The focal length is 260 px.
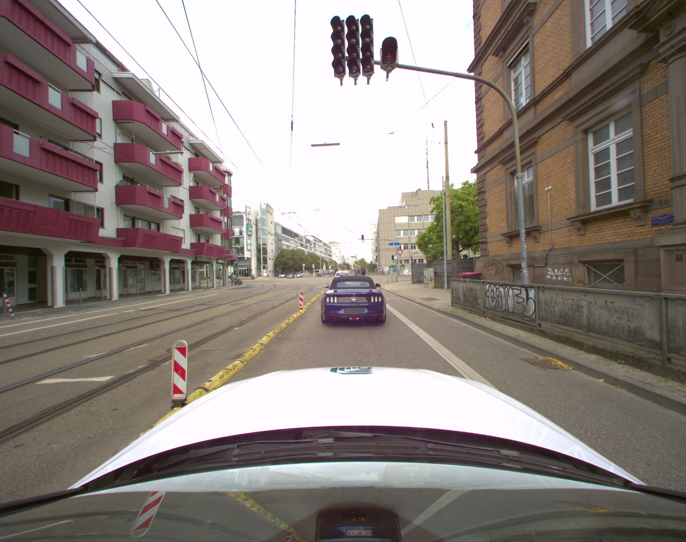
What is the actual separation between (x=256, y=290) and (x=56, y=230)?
13139 millimetres

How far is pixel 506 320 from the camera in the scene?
251 inches

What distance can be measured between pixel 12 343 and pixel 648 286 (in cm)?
1479

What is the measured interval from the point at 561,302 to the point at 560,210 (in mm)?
4760

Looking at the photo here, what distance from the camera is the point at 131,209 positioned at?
59.0ft

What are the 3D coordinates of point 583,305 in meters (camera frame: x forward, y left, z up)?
(4.35, -3.99, -0.60)

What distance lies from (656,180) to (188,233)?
29424 mm

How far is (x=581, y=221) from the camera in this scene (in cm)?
722

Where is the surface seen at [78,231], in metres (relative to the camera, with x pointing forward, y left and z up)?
(13.06, 13.72, 1.88)

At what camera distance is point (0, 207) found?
9997mm

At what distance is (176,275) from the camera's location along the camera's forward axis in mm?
28664

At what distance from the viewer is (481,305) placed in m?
7.53

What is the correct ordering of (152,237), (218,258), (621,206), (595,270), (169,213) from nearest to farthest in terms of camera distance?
(621,206), (595,270), (152,237), (169,213), (218,258)

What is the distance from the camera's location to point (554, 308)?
495cm

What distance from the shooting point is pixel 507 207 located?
10.4 meters

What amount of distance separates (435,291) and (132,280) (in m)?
25.3

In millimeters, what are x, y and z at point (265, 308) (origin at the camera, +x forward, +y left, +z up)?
(11016, 3536, -1643)

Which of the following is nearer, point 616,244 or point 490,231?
point 616,244

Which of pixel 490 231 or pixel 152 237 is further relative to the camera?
pixel 152 237

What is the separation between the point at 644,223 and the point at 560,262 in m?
2.18

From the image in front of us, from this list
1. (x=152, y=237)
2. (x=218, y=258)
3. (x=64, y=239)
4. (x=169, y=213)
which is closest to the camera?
(x=64, y=239)

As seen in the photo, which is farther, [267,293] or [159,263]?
[159,263]

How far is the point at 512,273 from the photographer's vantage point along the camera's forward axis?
10070 mm
